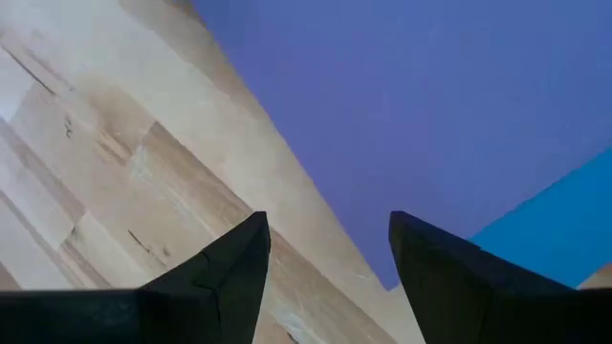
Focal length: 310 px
Do the fingers need to come up or go down in the wrist cam's view to aim at the purple sheet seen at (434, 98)?

Up.

What lateral offset separates the purple sheet from the gripper's fingertips in inches?

Right: 2.5 inches.

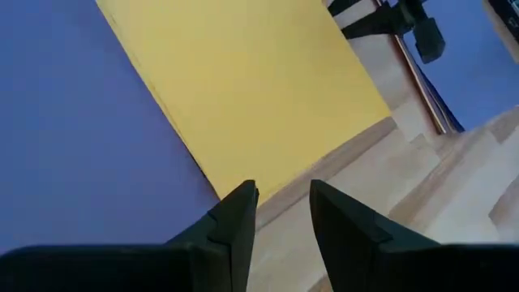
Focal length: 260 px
Do the fingers need to come up or go down in the wrist cam's view to aim at the yellow sheet seen at (247, 65)?

Up.

What lateral offset separates the yellow sheet seen at (247, 65) from the gripper's fingertips in inches?

Left: 1.0 inches.

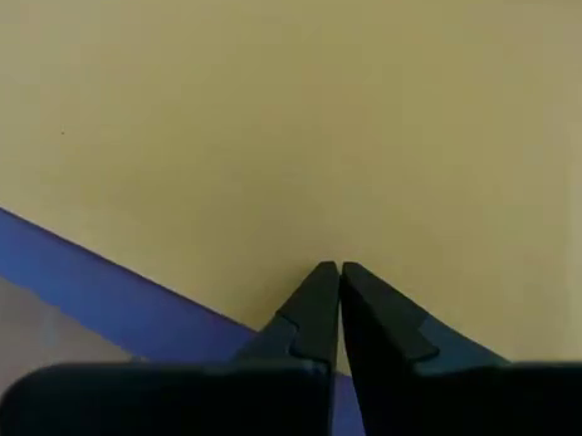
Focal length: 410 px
Do the fingers need to come up or go down in the wrist cam's view to aim at the yellow sheet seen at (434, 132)?

Up.

What lateral offset separates the yellow sheet from the gripper's fingertips in inches?

Right: 1.2 inches.

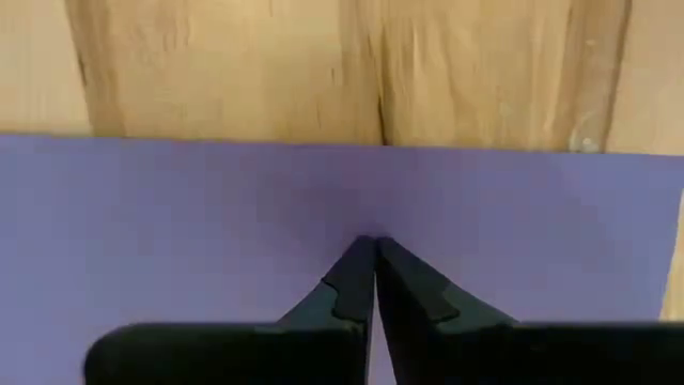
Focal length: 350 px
Do the fingers need to come up or go down in the wrist cam's view to aim at the purple sheet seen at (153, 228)?

Up.

What lateral offset separates the purple sheet from the gripper's fingertips in inches?

Left: 2.6 inches.

